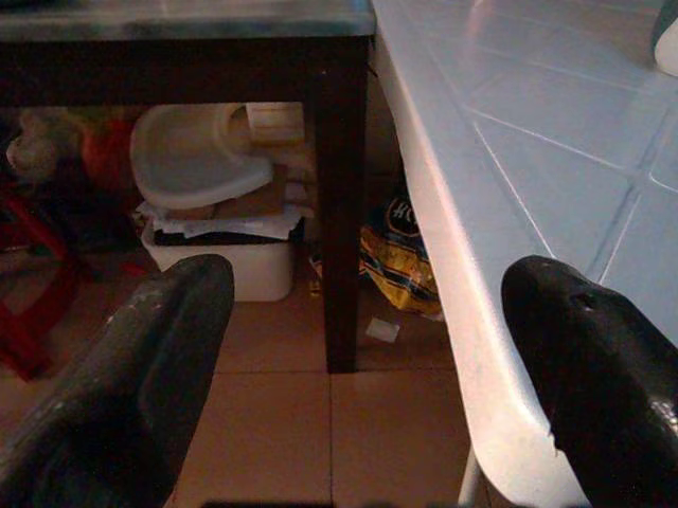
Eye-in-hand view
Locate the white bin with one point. <260, 272>
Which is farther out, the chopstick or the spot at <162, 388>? The camera can't see the chopstick from here.
